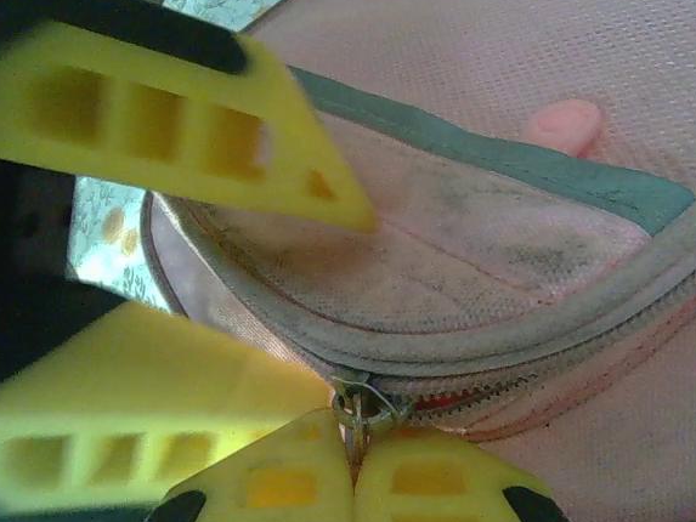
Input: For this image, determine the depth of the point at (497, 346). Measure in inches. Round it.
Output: Approximately 3 inches
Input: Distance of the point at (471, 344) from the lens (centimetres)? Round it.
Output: Approximately 8 centimetres
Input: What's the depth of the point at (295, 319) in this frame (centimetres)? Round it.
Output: Approximately 9 centimetres
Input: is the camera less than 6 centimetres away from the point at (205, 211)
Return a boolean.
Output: False
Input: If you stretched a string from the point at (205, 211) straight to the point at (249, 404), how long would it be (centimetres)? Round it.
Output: Approximately 5 centimetres
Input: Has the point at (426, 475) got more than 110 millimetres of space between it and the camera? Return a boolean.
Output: False
